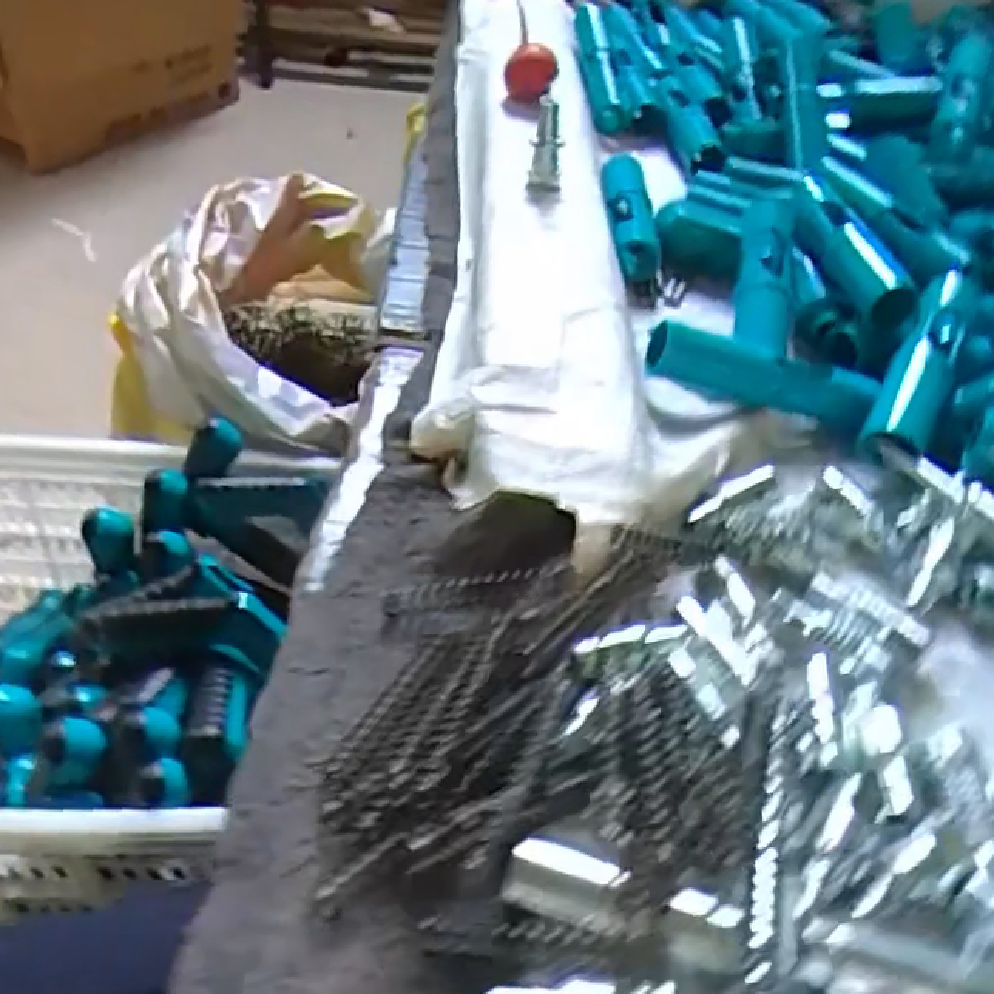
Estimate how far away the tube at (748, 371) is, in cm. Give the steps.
Endpoints: (647, 347), (870, 409)
Real size ≈ 11.8 cm
Size in the image = √((870 - 647)² + (409 - 347)²) = 231 px
Focal length ≈ 940 px
Depth = focal length · real size / size in the image = 940 · 11.8 / 231 = 48.0 cm
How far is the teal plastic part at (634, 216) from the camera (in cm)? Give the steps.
Endpoints: (618, 154), (648, 296)
Real size ≈ 9.3 cm
Size in the image = √((648 - 618)² + (296 - 154)²) = 145 px
Depth = focal length · real size / size in the image = 940 · 9.3 / 145 = 60.3 cm
